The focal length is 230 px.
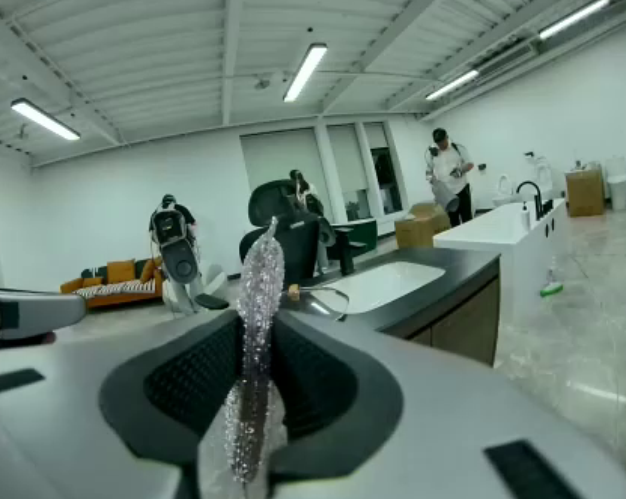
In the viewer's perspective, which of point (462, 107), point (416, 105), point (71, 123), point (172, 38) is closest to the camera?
point (172, 38)

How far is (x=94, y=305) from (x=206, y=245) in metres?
2.065

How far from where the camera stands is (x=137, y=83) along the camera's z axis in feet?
5.467

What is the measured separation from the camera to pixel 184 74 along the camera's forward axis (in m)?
1.858

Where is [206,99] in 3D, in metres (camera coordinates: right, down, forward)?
(-1.491, -2.166, 2.586)

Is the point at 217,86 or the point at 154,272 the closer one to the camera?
the point at 217,86

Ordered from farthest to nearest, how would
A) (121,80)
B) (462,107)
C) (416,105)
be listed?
(416,105) → (462,107) → (121,80)

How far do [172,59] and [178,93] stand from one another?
0.757 m

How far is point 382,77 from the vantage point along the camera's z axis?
316.8 centimetres

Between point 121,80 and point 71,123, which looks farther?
point 71,123

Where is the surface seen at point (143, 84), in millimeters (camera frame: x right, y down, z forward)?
(-1955, -1910, 1737)

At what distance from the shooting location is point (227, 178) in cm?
361.6

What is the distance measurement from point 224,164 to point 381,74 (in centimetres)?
301.6

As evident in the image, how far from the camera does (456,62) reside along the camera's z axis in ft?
8.957

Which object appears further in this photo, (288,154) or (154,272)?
(288,154)

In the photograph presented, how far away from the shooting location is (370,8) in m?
1.562

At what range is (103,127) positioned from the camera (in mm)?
2044

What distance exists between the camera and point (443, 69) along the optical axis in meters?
2.999

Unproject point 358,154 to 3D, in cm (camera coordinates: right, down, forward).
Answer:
(105.4, -201.7, 468.4)

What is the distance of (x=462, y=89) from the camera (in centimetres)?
364.7

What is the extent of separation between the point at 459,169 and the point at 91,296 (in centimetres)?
541.7

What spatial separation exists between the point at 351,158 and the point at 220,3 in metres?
3.862

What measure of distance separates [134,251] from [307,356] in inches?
166.17
